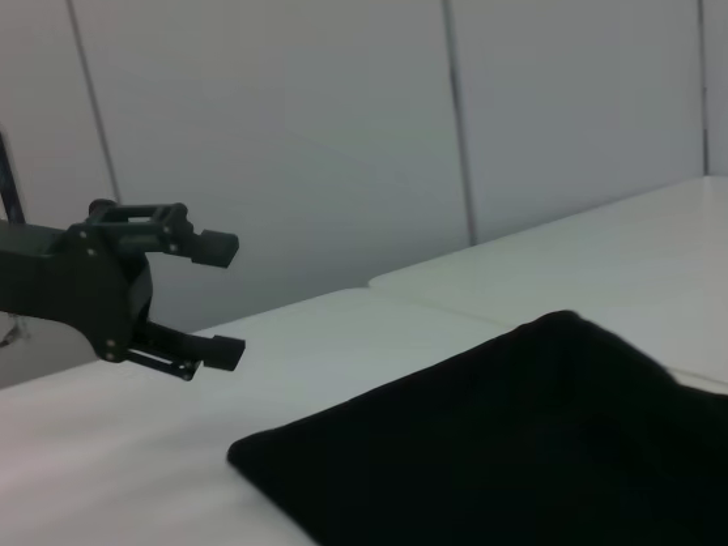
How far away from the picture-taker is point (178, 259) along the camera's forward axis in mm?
883

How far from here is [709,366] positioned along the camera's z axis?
517 mm

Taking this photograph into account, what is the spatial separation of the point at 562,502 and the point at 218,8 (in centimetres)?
63.9

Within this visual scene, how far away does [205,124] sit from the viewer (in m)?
0.858

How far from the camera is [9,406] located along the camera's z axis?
2.092 feet

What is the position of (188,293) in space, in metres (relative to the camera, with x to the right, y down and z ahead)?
(-0.198, 0.023, 0.901)

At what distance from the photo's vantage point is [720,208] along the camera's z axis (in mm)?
958

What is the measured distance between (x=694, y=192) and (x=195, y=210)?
0.660 meters

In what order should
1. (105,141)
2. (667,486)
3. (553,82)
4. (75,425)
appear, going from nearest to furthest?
(667,486) → (75,425) → (105,141) → (553,82)

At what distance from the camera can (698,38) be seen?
3.512ft

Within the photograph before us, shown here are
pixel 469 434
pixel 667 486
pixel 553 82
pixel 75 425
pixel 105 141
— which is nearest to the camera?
pixel 667 486

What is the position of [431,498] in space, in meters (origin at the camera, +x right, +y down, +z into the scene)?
(0.034, 0.114, 0.401)

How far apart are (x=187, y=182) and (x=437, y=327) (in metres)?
0.350

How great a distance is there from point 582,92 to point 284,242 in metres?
0.432

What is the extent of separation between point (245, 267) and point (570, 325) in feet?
1.500

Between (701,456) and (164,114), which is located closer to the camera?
(701,456)

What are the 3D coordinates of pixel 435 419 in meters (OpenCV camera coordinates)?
(0.044, 0.090, 0.485)

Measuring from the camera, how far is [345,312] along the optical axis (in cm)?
76.5

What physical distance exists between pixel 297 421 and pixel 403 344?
158 mm

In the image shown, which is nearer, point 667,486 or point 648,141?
point 667,486

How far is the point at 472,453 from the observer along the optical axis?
0.439m

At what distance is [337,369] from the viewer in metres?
0.615
